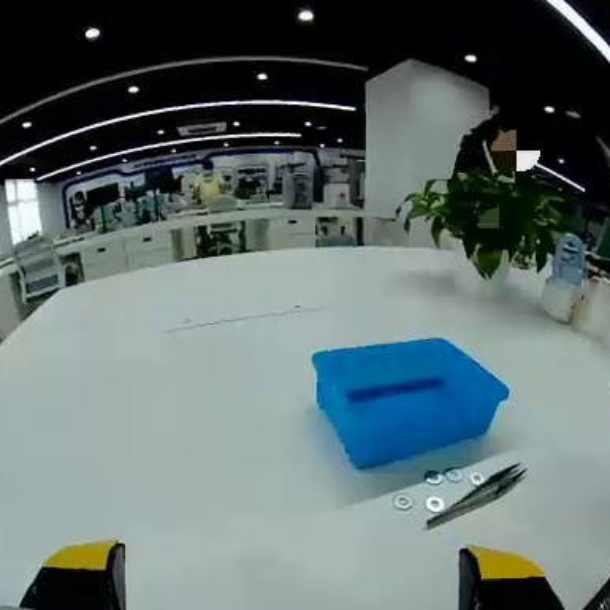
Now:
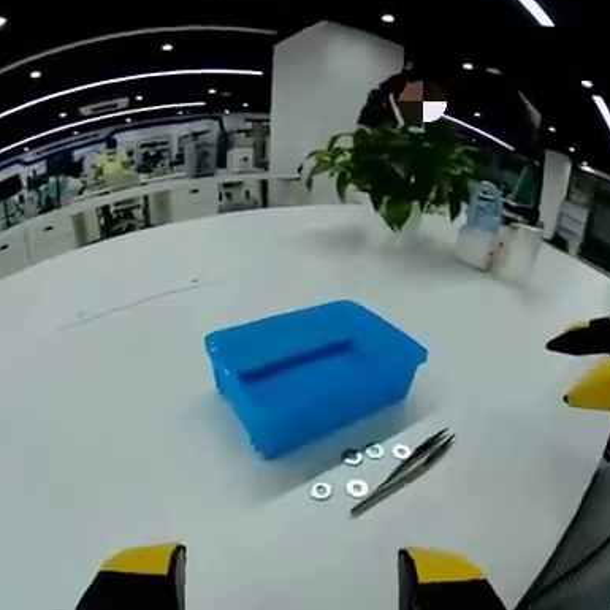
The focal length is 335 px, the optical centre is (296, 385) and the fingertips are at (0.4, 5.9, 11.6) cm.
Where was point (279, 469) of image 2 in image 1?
[368, 480]
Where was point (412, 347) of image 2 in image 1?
[495, 385]
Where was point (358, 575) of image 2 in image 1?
[428, 581]
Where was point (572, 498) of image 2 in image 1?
out of view
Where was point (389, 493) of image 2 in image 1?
[462, 512]
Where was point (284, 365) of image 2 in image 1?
[381, 391]
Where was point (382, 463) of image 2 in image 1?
[459, 486]
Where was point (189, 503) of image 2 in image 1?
[281, 500]
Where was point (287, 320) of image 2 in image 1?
[386, 351]
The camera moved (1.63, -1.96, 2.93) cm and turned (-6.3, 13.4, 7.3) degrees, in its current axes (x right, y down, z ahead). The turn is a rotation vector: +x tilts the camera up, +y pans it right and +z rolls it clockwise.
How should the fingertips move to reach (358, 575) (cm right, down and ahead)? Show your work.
Match in image 1: (428, 581)
Lens distortion: too large to triangulate
Estimated depth ≈ 18.4 cm
Right of the camera ≈ 3.9 cm
Down from the camera ≈ 12.0 cm
From the fingertips = (right, down, depth) − fingertips = (3.9, 12.0, 18.4) − (0.4, 5.9, 11.6) = (3.5, 6.1, 6.8) cm
Between the fingers? no
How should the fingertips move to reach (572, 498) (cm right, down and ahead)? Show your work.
Match in image 1: out of view, so can't triangulate
Estimated depth ≈ 21.3 cm
Right of the camera ≈ 25.1 cm
Down from the camera ≈ 10.2 cm
From the fingertips = (right, down, depth) − fingertips = (25.1, 10.2, 21.3) − (0.4, 5.9, 11.6) = (24.7, 4.3, 9.7) cm
Between the fingers? no
